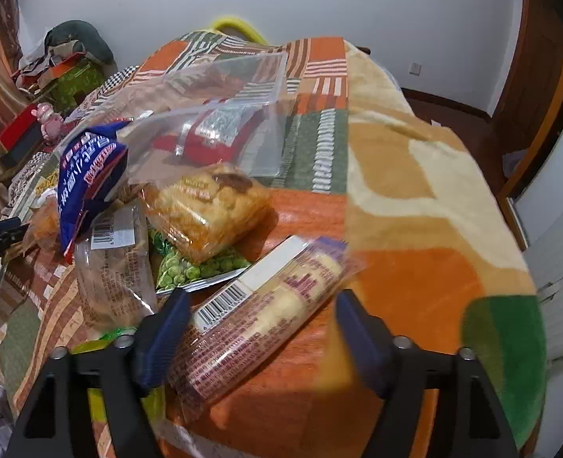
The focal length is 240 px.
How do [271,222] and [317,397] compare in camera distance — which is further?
[271,222]

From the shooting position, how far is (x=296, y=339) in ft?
0.377

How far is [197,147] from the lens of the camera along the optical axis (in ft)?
0.607

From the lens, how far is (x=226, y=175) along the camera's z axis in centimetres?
15.5

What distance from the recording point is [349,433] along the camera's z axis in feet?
0.266

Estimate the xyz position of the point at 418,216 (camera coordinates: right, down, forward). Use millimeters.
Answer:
(107, -10, 169)

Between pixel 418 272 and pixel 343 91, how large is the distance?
41.1 centimetres

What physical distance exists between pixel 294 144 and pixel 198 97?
173mm

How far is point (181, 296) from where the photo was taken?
0.316 feet

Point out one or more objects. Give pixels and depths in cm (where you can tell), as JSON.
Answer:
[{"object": "fried-snack bag", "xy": [205, 211], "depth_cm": 12.1}, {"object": "green pea pack", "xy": [198, 267], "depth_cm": 13.3}, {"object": "clear wrapped pastry", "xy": [114, 279]}, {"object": "barcode", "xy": [223, 305], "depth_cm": 11.0}]

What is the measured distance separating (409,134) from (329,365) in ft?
0.796

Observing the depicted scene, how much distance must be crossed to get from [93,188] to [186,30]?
165.0 cm

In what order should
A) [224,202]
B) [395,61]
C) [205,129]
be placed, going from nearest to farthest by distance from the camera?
[224,202] < [205,129] < [395,61]

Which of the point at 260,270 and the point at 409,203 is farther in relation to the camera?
the point at 409,203

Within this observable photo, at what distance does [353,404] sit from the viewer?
0.301ft

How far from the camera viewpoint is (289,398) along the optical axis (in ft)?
0.316

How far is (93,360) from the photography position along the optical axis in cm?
5.5

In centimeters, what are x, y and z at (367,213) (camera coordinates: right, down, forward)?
(6.5, -1.2, 17.7)
